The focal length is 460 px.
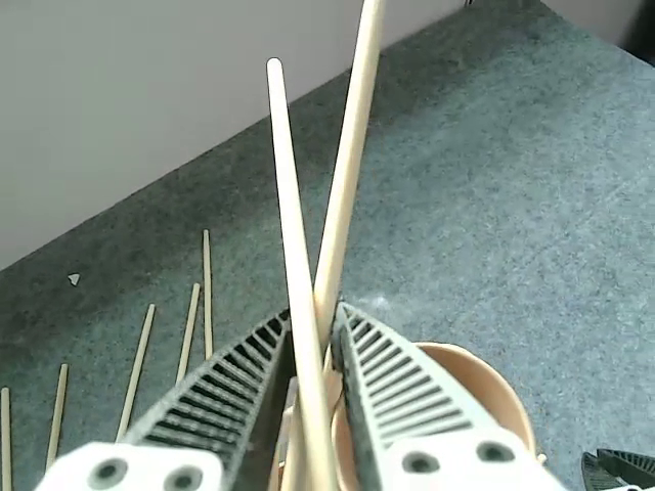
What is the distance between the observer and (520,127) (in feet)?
1.712

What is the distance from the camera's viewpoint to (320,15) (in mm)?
496

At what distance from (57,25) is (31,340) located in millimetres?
247

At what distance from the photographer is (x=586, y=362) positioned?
1.274 feet

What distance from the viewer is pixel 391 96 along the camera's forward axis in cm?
54.0

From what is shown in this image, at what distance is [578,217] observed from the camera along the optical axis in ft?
1.516

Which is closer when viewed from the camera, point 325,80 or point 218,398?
point 218,398

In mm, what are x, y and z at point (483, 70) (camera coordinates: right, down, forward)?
(197, -206, 568)

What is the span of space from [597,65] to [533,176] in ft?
0.719

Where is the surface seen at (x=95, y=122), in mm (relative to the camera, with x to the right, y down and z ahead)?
(-208, -108, 430)

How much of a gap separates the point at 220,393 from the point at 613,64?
0.674m

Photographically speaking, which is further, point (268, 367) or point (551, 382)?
point (551, 382)

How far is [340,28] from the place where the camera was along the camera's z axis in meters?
0.524

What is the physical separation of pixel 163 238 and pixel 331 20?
295 millimetres

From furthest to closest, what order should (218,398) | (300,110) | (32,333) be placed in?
1. (300,110)
2. (32,333)
3. (218,398)

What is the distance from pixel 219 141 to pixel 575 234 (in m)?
0.380

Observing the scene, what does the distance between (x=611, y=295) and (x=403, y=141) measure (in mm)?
246

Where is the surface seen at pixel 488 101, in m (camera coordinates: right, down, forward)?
(0.193, -0.159, 0.540)

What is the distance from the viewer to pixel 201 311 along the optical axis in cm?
39.5

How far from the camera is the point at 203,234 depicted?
43.0 cm

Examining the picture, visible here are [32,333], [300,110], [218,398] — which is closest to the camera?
[218,398]

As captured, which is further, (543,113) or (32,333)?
(543,113)

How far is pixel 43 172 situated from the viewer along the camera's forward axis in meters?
0.430
